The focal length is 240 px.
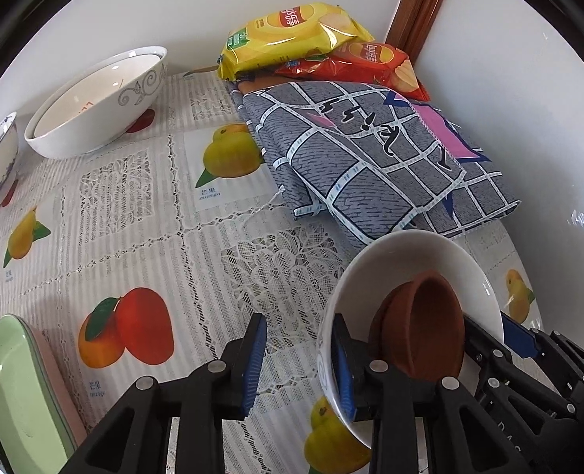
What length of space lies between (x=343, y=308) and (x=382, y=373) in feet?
0.158

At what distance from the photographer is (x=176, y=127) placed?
218 mm

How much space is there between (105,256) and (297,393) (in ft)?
0.558

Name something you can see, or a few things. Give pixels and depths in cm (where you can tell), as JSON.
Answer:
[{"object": "folded grey checked cloth", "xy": [379, 162]}, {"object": "white bowl", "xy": [431, 261], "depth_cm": 12.8}]

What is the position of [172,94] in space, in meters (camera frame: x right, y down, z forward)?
(-0.157, -0.193, 0.253)

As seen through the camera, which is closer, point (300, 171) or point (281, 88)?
point (300, 171)

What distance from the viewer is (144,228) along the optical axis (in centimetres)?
16.1

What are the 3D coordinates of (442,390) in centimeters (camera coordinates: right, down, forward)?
(4.9, 4.8, 5.5)

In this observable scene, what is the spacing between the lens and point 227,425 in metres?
0.109

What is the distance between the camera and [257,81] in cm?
25.9

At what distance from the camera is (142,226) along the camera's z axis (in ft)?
0.530

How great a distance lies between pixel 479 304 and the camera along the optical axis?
0.380ft

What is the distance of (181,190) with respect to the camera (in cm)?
18.1

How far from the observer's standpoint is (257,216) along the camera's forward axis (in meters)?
0.178

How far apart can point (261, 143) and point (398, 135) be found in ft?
0.435

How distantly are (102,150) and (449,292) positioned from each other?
33.0 centimetres

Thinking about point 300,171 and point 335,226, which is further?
point 335,226

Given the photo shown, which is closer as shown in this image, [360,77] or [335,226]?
[335,226]
